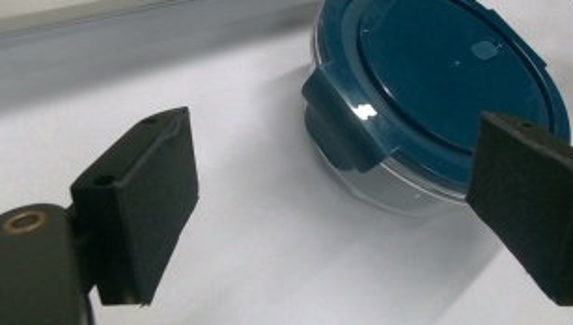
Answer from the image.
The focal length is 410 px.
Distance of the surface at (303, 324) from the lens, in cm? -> 18.5
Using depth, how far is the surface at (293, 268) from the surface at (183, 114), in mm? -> 117
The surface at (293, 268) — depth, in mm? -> 198
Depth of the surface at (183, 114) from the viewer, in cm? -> 10.3
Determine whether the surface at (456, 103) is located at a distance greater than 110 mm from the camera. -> Yes.
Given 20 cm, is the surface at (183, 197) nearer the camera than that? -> Yes.
